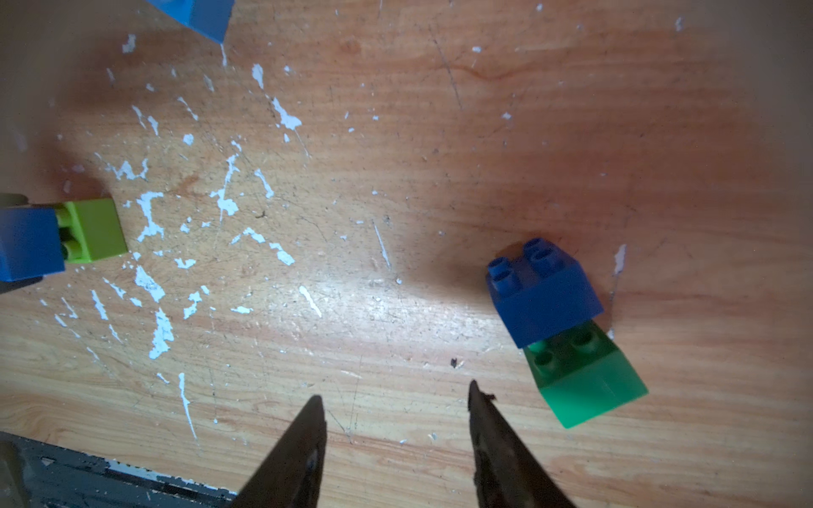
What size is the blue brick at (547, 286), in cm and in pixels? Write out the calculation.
True size ≈ 3.1 cm
Edges: (498, 312), (581, 269)
Size in the image = √((581 - 498)² + (312 - 269)²) = 93 px
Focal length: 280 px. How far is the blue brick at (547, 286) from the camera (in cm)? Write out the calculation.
Depth = focal length × true size / size in the image = 280 × 3.1 / 93 = 9.3 cm
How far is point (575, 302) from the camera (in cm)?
9.9
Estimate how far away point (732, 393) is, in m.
0.128
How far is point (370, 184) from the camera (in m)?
0.137
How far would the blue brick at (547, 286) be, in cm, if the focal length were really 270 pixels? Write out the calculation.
Depth = focal length × true size / size in the image = 270 × 3.1 / 93 = 9.0 cm
